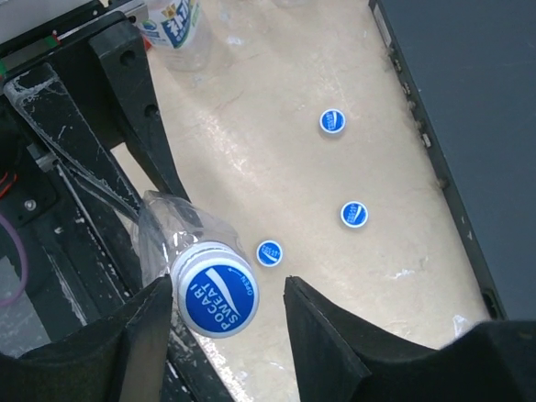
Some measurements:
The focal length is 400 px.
1. Which word wrongly describes where the blue-and-white bottle cap at pixel column 352, row 211 is relative to the labelled bottle at pixel column 185, row 241, right or left?
left
2. Suppose a straight sweep across the picture passes the labelled bottle at pixel column 185, row 241 and then the blue-and-white bottle cap at pixel column 352, row 211. Does it end on the left or right side?
right
3. Suppose the wrist-camera picture is spun 180 degrees. Of the blue cap at pixel column 331, row 119 or the blue-and-white bottle cap at pixel column 352, row 211, which ends up closer to the image's top?
the blue-and-white bottle cap
4. Of the labelled bottle at pixel column 185, row 241 and the blue-and-white bottle cap at pixel column 352, row 211, is the blue-and-white bottle cap at pixel column 352, row 211 the one that isn't nearer the camera?
yes
